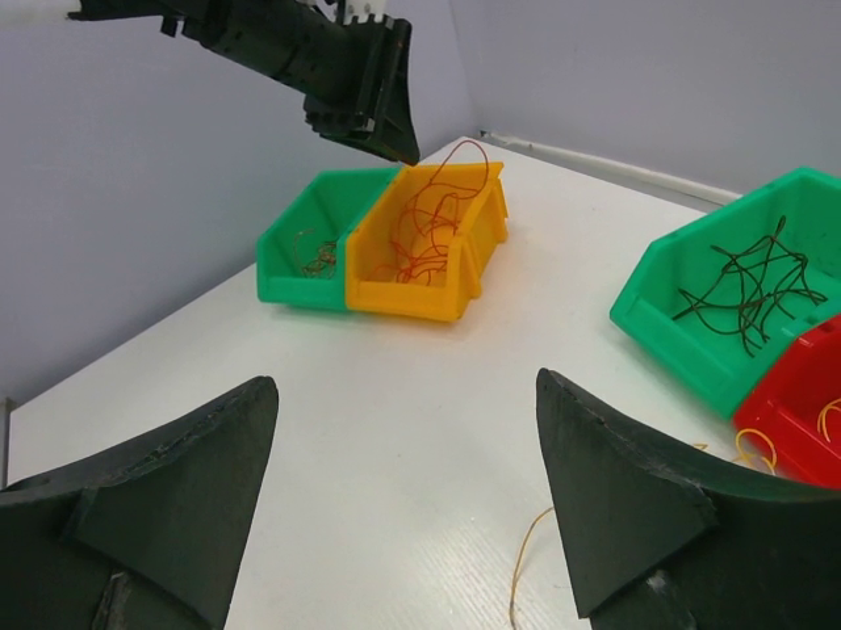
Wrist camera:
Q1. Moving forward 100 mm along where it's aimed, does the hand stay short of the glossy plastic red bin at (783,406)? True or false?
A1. false

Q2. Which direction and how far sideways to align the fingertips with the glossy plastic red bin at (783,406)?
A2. right 216 mm

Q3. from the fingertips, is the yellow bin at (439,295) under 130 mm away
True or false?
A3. false

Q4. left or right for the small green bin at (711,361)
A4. right

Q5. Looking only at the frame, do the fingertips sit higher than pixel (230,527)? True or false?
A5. true

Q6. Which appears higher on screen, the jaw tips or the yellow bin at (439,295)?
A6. the yellow bin at (439,295)

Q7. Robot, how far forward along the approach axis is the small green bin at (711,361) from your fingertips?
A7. roughly 112 mm

